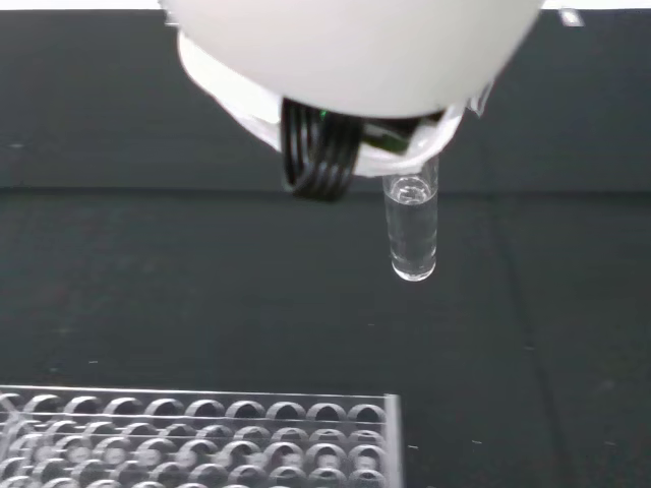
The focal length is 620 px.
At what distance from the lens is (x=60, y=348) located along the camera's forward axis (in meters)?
0.473

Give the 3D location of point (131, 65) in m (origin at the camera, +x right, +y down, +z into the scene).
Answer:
(-0.224, -0.205, 0.712)

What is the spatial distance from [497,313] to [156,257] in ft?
0.941

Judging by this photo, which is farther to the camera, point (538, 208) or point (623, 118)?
point (623, 118)

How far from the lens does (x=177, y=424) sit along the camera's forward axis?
0.424 metres

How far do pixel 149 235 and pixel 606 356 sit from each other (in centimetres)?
38.6

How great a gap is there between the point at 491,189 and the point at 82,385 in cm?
39.0

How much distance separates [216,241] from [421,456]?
0.250 metres

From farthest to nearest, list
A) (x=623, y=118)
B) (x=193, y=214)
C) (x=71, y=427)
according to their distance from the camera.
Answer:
(x=623, y=118), (x=193, y=214), (x=71, y=427)

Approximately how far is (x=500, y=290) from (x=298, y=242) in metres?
0.175

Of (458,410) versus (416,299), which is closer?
(458,410)

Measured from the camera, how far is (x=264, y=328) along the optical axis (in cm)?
48.5

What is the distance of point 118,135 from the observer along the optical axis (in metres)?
0.633

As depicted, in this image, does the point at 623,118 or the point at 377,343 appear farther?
the point at 623,118

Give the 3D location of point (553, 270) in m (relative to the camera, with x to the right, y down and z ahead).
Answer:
(0.189, 0.022, 0.525)

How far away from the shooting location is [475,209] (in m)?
0.571

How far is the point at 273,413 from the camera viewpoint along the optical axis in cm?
43.1

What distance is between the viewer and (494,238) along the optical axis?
0.548m

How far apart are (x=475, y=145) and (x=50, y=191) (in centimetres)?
41.2

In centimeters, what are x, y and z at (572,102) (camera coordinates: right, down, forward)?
(26.3, -15.4, 67.6)

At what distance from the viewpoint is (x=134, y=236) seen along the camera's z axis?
54.6 cm

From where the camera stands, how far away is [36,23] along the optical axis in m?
0.768

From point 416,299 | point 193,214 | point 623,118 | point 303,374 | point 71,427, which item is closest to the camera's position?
point 71,427
